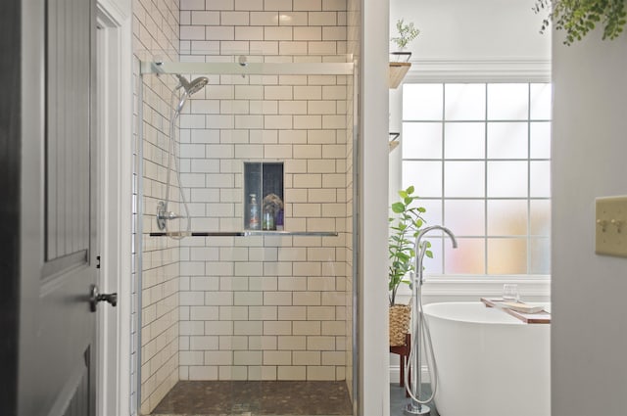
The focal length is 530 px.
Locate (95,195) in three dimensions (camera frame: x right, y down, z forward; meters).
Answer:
(-0.53, -0.03, 1.29)

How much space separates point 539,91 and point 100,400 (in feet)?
11.6

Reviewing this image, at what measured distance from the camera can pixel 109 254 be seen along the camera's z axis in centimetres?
228

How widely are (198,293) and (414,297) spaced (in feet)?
4.14

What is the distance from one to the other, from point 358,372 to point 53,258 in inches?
79.9

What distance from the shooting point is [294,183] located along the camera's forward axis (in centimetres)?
280

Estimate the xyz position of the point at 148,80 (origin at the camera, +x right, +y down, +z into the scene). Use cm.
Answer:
(-81, -62, 258)

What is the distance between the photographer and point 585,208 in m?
1.10

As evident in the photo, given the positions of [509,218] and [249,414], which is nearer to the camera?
[249,414]

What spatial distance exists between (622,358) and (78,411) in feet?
3.45

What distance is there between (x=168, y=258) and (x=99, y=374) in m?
0.61

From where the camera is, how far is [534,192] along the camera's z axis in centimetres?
392

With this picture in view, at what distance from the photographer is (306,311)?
9.16 ft

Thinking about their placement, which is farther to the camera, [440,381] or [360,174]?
[440,381]

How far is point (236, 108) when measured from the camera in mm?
2645

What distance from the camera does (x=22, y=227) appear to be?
0.60 m

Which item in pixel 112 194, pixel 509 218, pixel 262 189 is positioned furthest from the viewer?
pixel 509 218

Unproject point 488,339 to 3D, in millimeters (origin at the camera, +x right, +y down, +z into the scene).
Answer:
(920, 691, 2783)

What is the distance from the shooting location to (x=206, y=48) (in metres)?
3.36

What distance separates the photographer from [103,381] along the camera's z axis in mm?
2291

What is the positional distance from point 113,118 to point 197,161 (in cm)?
48

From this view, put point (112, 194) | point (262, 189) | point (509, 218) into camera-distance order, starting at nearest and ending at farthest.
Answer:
point (112, 194)
point (262, 189)
point (509, 218)

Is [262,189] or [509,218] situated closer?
[262,189]
